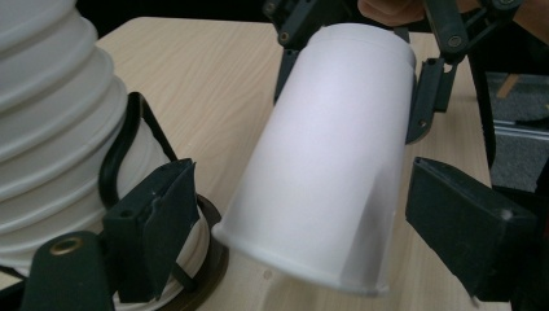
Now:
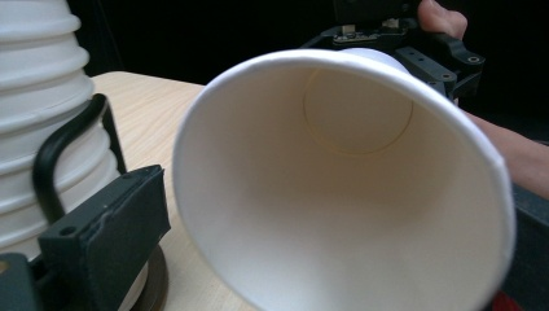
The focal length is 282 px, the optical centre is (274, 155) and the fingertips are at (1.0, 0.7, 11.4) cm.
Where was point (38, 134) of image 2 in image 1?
[95, 157]
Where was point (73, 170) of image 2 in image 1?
[130, 175]
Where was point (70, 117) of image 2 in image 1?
[116, 132]
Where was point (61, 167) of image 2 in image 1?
[121, 178]
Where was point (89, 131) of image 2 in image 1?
[135, 135]
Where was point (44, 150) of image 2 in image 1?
[104, 171]
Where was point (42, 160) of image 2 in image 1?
[104, 180]
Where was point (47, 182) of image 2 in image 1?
[112, 194]
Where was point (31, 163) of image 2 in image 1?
[97, 184]
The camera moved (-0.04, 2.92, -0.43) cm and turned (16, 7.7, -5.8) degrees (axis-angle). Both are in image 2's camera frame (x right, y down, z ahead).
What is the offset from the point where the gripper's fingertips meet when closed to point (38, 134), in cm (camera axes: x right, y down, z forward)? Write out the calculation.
Same point in image 1: (95, 157)
Lens distortion: small
Without the rotation = (95, 157) rotated by (-16, -7.7, 5.8) degrees = (25, 219)
Shift in y = 219 − 134 = 85 px
Pixels from centre = 219 − 155 = 64 px
Depth = (focal length × move down − pixels from centre × move ahead) / shift = (282 × 2.92 − 64 × (-0.43)) / 85 = (823.44 − (-27.52)) / 85 = 850.96 / 85 = 10.0 cm
Right of the camera = (x − centre x) × depth / focal length = (38 − 274) × 10.0 / 282 = -8.4 cm
Down from the camera = (y − centre y) × depth / focal length = (134 − 155) × 10.0 / 282 = -0.7 cm
Offset = (right, down, depth) − fingertips = (-8.4, -0.7, 10.0) − (1.0, 0.7, 11.4) = (-9.4, -1.4, -1.4) cm
Between the fingers? no
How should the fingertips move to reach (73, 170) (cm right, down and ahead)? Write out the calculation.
Same point in image 1: (130, 175)
Lens distortion: small
Without the rotation = (130, 175) rotated by (-16, -7.7, 5.8) degrees = (62, 244)
Shift in y = 244 − 170 = 74 px
Pixels from centre = 244 − 155 = 89 px
Depth = (focal length × move down − pixels from centre × move ahead) / shift = (282 × 2.92 − 89 × (-0.43)) / 74 = (823.44 − (-38.27)) / 74 = 861.71 / 74 = 11.6 cm
Right of the camera = (x − centre x) × depth / focal length = (73 − 274) × 11.6 / 282 = -8.3 cm
Down from the camera = (y − centre y) × depth / focal length = (170 − 155) × 11.6 / 282 = 0.6 cm
Offset = (right, down, depth) − fingertips = (-8.3, 0.6, 11.6) − (1.0, 0.7, 11.4) = (-9.3, -0.1, 0.2) cm
Between the fingers? no
